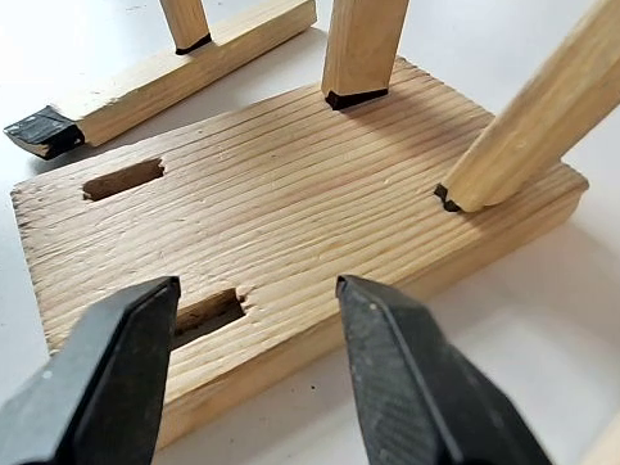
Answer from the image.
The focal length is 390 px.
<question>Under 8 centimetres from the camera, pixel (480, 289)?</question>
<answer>No</answer>
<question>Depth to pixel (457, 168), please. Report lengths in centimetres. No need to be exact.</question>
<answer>17 centimetres</answer>
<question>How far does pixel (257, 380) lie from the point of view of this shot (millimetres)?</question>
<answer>131 millimetres</answer>
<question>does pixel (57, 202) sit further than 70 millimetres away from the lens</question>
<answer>Yes</answer>
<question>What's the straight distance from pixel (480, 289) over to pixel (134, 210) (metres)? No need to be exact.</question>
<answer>0.15 metres</answer>
